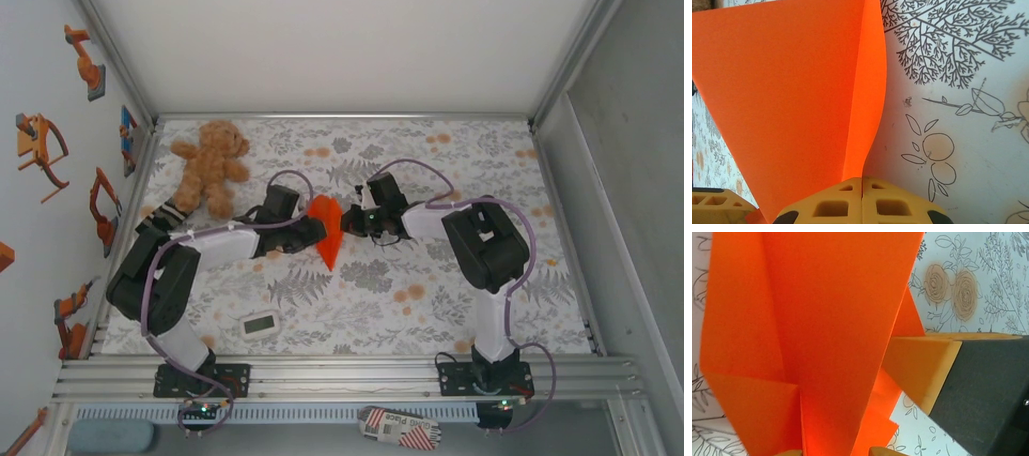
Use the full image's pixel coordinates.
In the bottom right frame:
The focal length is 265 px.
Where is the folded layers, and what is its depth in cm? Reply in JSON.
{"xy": [826, 336], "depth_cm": 9.3}
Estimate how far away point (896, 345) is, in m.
0.134
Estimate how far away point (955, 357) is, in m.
0.113
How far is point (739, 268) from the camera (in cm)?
9.7
